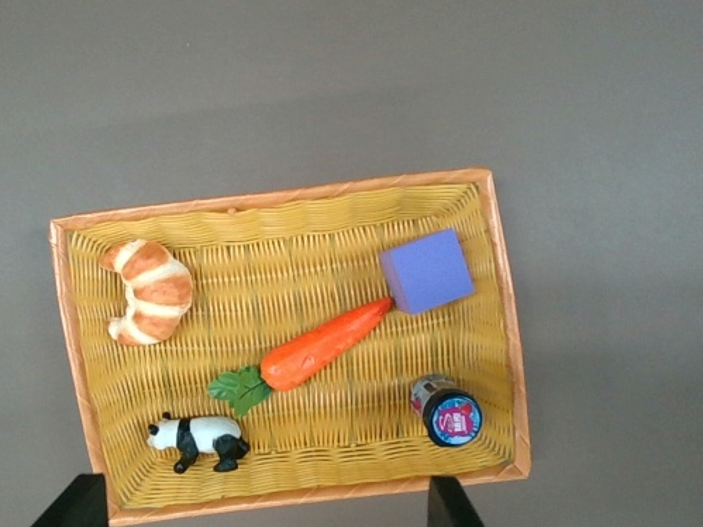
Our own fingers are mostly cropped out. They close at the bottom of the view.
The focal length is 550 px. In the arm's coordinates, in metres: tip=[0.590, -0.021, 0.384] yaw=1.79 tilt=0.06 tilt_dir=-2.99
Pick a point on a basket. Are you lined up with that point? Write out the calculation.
Basket: at (279, 261)
Spot straight below the gripper: (290, 356)
Error right in the picture: about -0.009 m
Error up in the picture: about 0.092 m
Picture right, in the arm's axes = (cos(yaw), sin(yaw)) = (cos(1.79), sin(1.79)) = (-0.217, 0.976)
Picture up, in the arm's axes = (-sin(yaw), cos(yaw)) = (-0.976, -0.217)
Move = error right * picture right + error up * picture up = -0.009 * (-0.217, 0.976) + 0.092 * (-0.976, -0.217) = (-0.088, -0.029) m
New position = tip + move = (0.590, -0.021) + (-0.088, -0.029) = (0.502, -0.050) m
Length of the move = sqrt((-0.088)^2 + (-0.029)^2) = 0.093 m
Lined up (within 0.02 m)? 0.093 >= 0.02, so no
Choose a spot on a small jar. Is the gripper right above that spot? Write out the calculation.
Small jar: at (448, 412)
Spot straight below the gripper: (290, 356)
Error right in the picture: about 0.135 m
Error up in the picture: about -0.042 m
Picture right, in the arm's axes = (cos(yaw), sin(yaw)) = (cos(1.79), sin(1.79)) = (-0.217, 0.976)
Picture up, in the arm's axes = (-sin(yaw), cos(yaw)) = (-0.976, -0.217)
Move = error right * picture right + error up * picture up = 0.135 * (-0.217, 0.976) + (-0.042) * (-0.976, -0.217) = (0.012, 0.141) m
New position = tip + move = (0.590, -0.021) + (0.012, 0.141) = (0.602, 0.120) m
Length of the move = sqrt(0.012^2 + 0.141^2) = 0.142 m
Lined up (within 0.02 m)? 0.142 >= 0.02, so no
